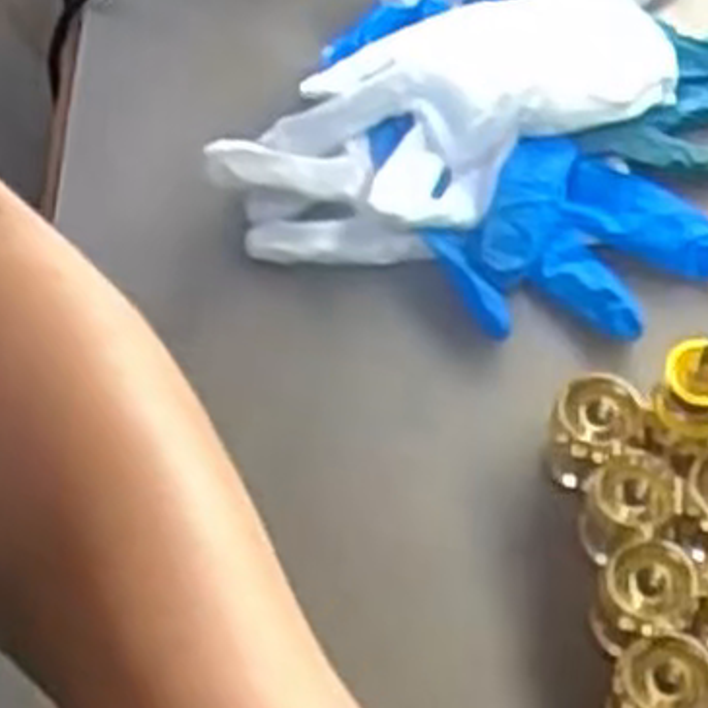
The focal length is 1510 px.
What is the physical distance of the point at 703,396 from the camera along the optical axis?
0.483 metres

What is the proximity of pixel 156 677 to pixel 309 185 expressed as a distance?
0.310m

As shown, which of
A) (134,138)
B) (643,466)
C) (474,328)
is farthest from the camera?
(134,138)

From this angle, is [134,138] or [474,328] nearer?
[474,328]

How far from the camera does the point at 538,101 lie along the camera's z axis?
575mm

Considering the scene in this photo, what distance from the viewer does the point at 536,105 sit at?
57.6 cm

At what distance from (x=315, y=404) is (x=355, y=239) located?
66 millimetres

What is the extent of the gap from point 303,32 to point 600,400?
0.751 ft

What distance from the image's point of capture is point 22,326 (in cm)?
34.7

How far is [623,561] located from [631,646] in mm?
29

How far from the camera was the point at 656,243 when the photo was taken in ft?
1.855

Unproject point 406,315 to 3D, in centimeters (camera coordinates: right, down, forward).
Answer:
(1.9, -1.4, 55.7)

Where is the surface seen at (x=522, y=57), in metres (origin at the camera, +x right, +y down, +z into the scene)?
(0.067, -0.118, 0.594)

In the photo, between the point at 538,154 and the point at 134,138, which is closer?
the point at 538,154

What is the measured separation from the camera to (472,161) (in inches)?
22.95

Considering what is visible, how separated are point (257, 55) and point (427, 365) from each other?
177mm

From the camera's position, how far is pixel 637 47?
59.4cm

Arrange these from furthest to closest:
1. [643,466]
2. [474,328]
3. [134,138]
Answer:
[134,138] → [474,328] → [643,466]

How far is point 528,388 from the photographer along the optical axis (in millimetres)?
529

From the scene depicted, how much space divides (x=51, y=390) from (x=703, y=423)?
24.0cm

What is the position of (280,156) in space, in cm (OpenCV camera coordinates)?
(-2.7, -7.4, 57.0)

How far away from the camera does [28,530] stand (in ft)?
1.098
